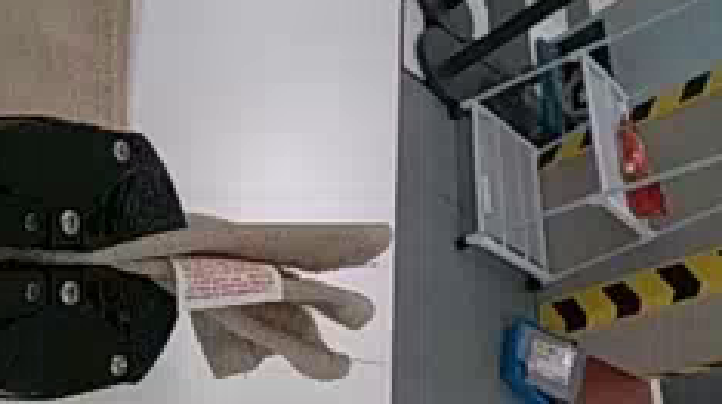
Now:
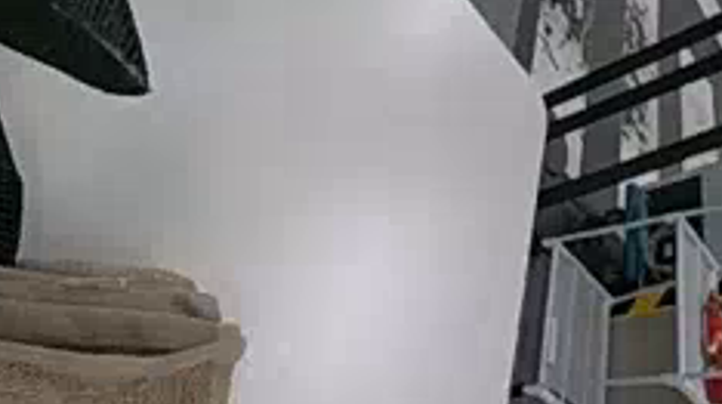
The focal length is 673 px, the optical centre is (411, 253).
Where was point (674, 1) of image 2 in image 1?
out of view
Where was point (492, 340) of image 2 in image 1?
[373, 82]
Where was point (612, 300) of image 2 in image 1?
[538, 151]
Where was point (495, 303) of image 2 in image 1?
[372, 54]
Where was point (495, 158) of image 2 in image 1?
out of view
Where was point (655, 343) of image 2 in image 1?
[582, 181]
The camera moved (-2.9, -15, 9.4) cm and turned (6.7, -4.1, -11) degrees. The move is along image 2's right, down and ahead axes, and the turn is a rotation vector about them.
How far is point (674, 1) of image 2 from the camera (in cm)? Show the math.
In image 1: out of view, so can't triangulate
Depth ≈ 375.8 cm
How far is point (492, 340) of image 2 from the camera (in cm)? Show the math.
In image 1: (373, 82)
Lens distortion: small
With the camera's turn undone = (373, 82) rotated by (-6.7, 4.1, 11) degrees = (446, 164)
Disparity in y = 164 − 340 = -176 px
Pixels from centre = 164 − 253 = -89 px
Depth = (focal length × move down − pixels from centre × move ahead) ÷ disparity = (673 × (-15) − (-89) × 9.4) ÷ (-176) = (-10095 − (-836.6)) ÷ (-176) = -9258.4 ÷ (-176) = 52.6 cm
